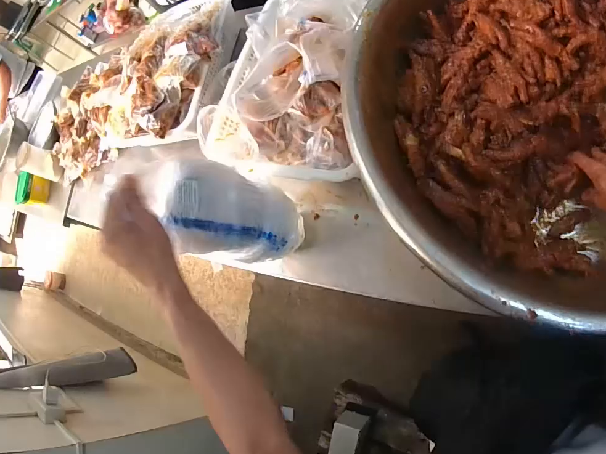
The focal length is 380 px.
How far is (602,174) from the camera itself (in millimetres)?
392

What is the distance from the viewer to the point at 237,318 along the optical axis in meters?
1.75

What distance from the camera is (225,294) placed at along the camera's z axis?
1.82 m

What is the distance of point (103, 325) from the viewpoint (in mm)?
2157

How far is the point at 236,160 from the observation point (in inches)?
26.29

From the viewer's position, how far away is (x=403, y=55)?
0.57m

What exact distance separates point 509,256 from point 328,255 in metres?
0.33

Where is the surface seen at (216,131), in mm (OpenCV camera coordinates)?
(-179, -188, 732)

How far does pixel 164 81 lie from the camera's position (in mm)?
773

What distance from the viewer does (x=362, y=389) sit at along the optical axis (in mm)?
1264

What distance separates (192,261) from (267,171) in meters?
1.51

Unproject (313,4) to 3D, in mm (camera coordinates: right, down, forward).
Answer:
(5, -416, 625)

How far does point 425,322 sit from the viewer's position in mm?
1341

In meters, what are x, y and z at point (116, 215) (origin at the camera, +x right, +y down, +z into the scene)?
(-0.209, -0.010, 0.385)

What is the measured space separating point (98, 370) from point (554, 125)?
56.30 inches

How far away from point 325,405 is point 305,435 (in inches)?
6.41
